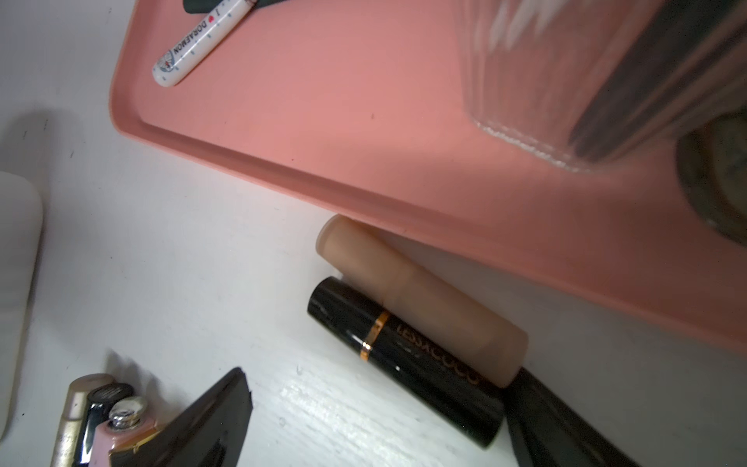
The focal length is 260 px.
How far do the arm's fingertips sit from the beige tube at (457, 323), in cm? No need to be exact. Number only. 4
